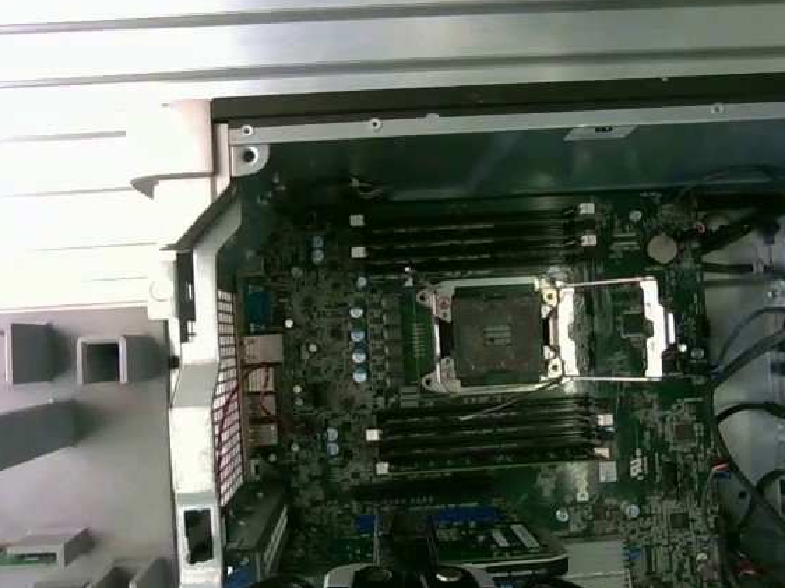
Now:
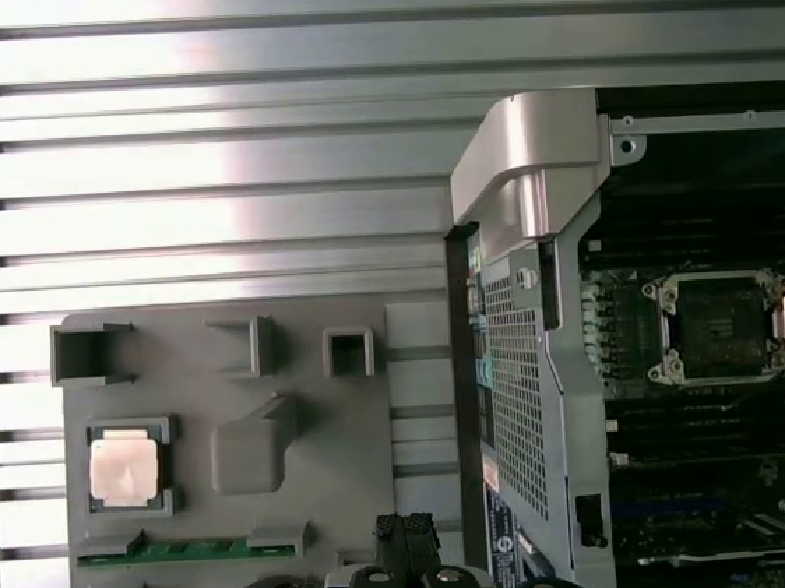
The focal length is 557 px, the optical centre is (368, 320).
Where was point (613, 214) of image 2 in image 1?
[385, 219]
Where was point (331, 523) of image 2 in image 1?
[110, 530]
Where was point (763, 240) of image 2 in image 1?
[542, 246]
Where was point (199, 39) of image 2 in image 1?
out of view
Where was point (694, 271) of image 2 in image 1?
[472, 277]
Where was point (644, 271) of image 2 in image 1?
[421, 277]
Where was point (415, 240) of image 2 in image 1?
hidden
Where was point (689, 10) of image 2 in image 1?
[482, 13]
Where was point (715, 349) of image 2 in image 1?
[491, 357]
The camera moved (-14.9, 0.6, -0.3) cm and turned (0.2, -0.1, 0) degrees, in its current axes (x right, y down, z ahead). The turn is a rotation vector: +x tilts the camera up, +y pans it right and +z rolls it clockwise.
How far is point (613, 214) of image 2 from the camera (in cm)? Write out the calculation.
In image 1: (385, 219)
Lens distortion: small
Without the rotation = (385, 219) rotated by (-0.2, 0.1, 0) degrees = (386, 221)
Parallax in x = 386 − 613 = -227 px
Pixels from centre = 386 − 368 = 18 px
Depth = (focal length × move right − pixels from centre × move ahead) ÷ parallax = (557 × (-14.9) − 18 × (-0.3)) ÷ (-227) = (-8299.3 − (-5.4)) ÷ (-227) = -8293.9 ÷ (-227) = 36.5 cm
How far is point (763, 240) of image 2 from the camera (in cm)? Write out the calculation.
In image 1: (542, 246)
Lens distortion: small
Without the rotation = (542, 246) rotated by (-0.2, 0.1, 0) degrees = (543, 248)
Parallax in x = 543 − 763 = -220 px
Pixels from centre = 543 − 368 = 175 px
Depth = (focal length × move right − pixels from centre × move ahead) ÷ parallax = (557 × (-14.9) − 175 × (-0.3)) ÷ (-220) = (-8299.3 − (-52.5)) ÷ (-220) = -8246.8 ÷ (-220) = 37.5 cm
